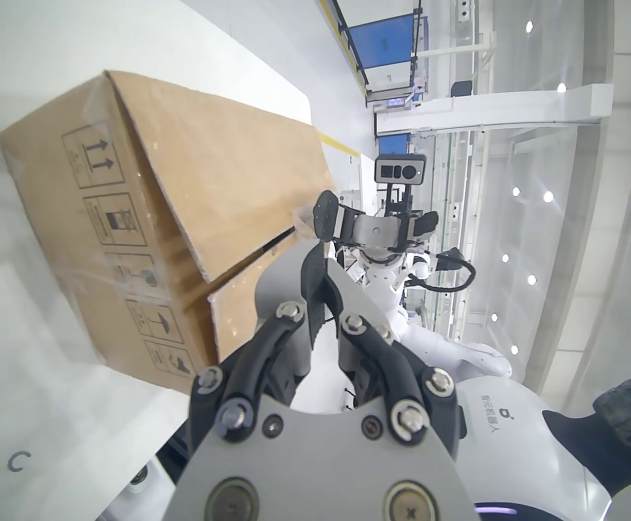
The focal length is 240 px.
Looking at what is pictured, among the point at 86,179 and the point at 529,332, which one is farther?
the point at 529,332

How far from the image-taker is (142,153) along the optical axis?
125 millimetres

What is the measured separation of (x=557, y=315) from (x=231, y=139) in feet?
21.263

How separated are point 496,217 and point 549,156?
5.796 ft

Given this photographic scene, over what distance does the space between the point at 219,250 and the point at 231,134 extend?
0.097m

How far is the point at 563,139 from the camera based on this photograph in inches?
156.47

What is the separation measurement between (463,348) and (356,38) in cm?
451.0

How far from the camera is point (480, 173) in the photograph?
555.6 centimetres

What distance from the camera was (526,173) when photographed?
495.0 centimetres

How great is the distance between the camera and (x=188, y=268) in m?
0.156

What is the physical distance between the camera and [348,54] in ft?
11.991

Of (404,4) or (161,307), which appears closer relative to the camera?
(161,307)

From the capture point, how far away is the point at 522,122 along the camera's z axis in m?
4.115

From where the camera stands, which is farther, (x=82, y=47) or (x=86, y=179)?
(x=82, y=47)

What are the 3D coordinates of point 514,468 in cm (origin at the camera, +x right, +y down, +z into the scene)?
(29.4, 32.0, 32.4)

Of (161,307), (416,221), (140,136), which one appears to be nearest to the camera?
(140,136)

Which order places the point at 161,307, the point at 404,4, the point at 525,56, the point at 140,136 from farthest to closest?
the point at 525,56
the point at 404,4
the point at 161,307
the point at 140,136

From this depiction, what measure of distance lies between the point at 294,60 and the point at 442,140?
17.349ft

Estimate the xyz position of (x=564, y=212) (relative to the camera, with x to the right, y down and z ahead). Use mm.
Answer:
(4572, -903, 4138)

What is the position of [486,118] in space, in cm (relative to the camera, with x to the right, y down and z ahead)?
(325.8, -281.9, 448.4)

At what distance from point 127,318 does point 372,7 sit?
163.85 inches

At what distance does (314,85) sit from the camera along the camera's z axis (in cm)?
247.2

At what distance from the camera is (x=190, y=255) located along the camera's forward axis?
0.156 metres
